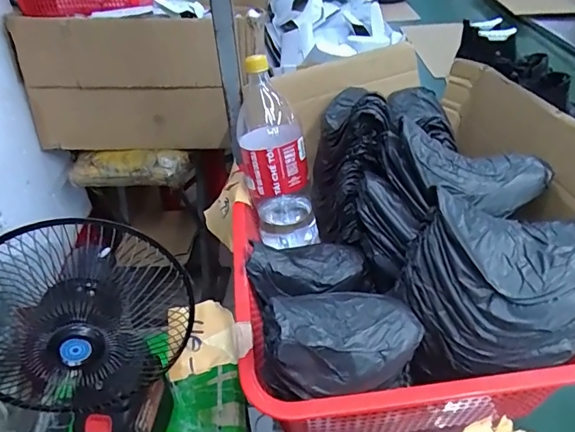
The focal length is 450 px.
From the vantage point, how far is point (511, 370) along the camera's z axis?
1.399ft

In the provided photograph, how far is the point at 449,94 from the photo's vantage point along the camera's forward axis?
0.712 metres

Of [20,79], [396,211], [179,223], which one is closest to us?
[396,211]

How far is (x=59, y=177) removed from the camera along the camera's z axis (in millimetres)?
1267

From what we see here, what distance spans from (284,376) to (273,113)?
379mm

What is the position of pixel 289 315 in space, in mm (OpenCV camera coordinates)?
(2, 86, 393)

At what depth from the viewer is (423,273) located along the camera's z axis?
16.90 inches

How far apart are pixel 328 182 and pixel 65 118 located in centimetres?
88.1

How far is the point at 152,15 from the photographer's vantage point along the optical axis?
108.6 cm

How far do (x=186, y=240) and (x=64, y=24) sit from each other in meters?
0.686

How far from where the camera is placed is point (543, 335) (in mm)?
407

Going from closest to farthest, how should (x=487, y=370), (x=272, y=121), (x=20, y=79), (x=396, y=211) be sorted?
(x=487, y=370)
(x=396, y=211)
(x=272, y=121)
(x=20, y=79)

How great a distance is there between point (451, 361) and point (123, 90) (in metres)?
0.998

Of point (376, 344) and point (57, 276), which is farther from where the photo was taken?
point (57, 276)

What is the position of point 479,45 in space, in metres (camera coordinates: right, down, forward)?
(0.562, -0.500, 1.326)

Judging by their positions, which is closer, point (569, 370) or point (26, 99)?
point (569, 370)

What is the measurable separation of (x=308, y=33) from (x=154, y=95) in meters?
0.475

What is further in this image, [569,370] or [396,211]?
[396,211]

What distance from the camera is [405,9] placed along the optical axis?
207.0 centimetres

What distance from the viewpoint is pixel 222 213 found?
70.1 cm

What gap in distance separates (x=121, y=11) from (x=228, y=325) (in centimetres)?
94.9

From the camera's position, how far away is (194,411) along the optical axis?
26.70 inches

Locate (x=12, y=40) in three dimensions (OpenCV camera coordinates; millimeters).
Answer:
(-625, -398, 1028)
